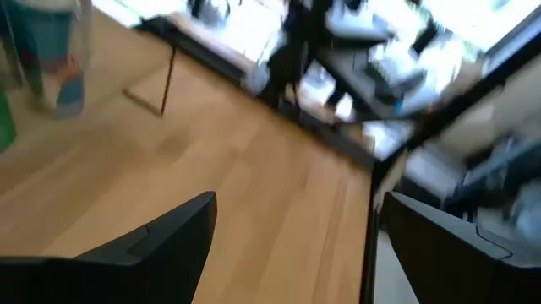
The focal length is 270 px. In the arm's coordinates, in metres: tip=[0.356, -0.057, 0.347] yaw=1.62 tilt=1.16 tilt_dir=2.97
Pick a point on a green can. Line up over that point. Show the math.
Green can: pixel (8, 133)
Going straight down, the gripper lands: below the picture
Offset right in the picture ≈ -0.196 m
Offset up in the picture ≈ 0.129 m
Picture right, in the arm's axes = (cos(yaw), sin(yaw)) = (cos(1.62), sin(1.62)) = (-0.049, 0.999)
Picture up, in the arm's axes = (-sin(yaw), cos(yaw)) = (-0.999, -0.049)
Move = offset right · picture right + offset up · picture up = -0.196 · (-0.049, 0.999) + 0.129 · (-0.999, -0.049) = (-0.119, -0.202) m
Target = tip + move = (0.356, -0.057) + (-0.119, -0.202) = (0.237, -0.259) m
Length of the move = √((-0.119)² + (-0.202)²) = 0.234 m
Lined up before the move (within 0.02 m)? 0.234 ≥ 0.02, so no
